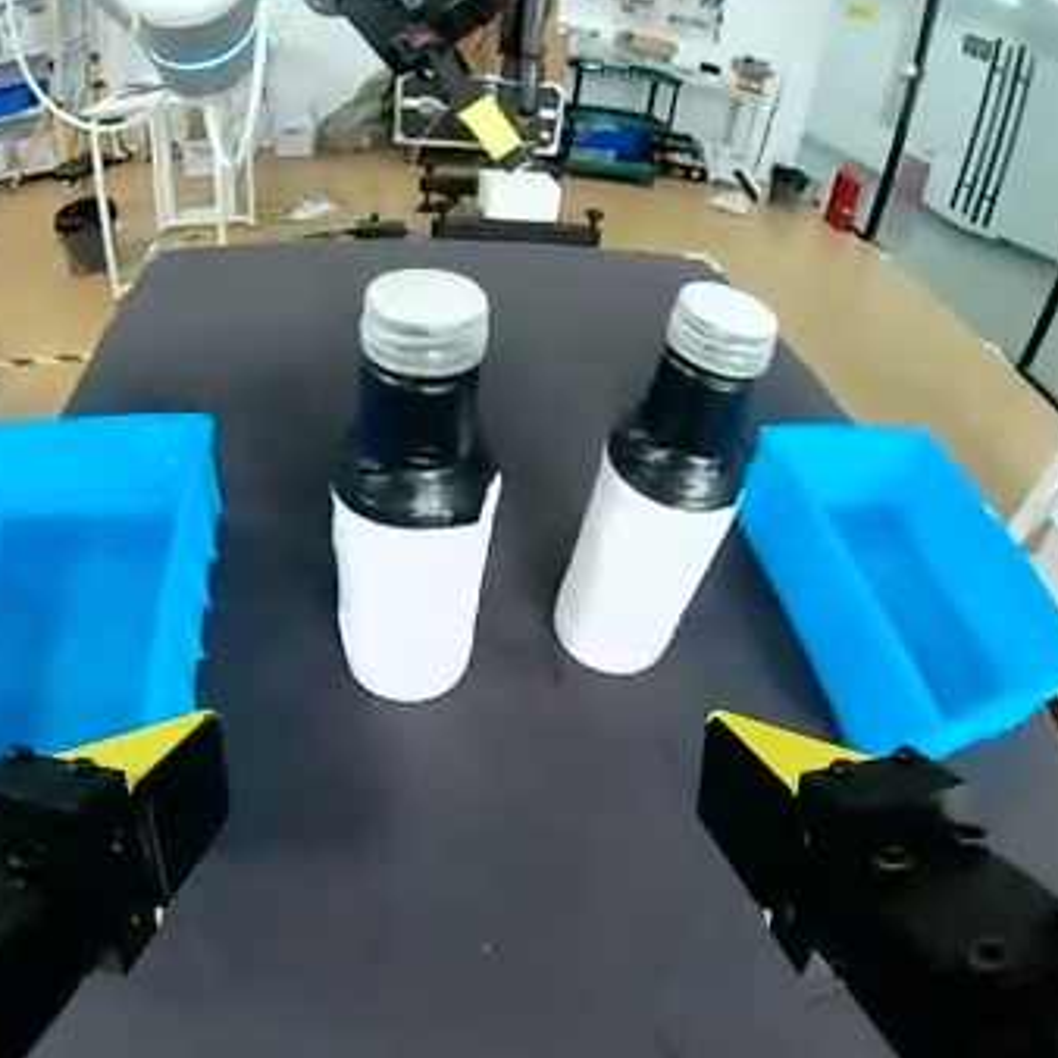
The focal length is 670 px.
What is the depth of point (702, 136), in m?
4.041
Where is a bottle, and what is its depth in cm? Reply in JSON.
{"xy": [677, 452], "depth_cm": 25.1}
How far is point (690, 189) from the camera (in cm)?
373.4
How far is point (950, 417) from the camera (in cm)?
213.4
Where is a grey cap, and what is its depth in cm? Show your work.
Pixel: (421, 311)
Endpoints: (361, 323), (486, 323)
Span in pixels = 486 - 361 = 125 px
True span ≈ 3.8 cm
Depth = focal length * true span / span in pixels = 670 * 3.8 / 125 = 20.4 cm
